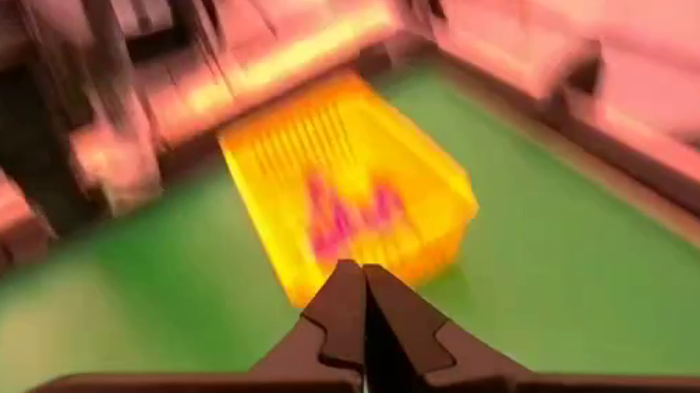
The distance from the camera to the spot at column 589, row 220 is 27 centimetres.
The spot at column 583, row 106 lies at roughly 33 centimetres from the camera.
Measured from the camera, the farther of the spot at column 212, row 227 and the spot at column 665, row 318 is the spot at column 212, row 227.
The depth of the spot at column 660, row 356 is 22 centimetres.
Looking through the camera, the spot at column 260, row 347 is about 26 centimetres away.
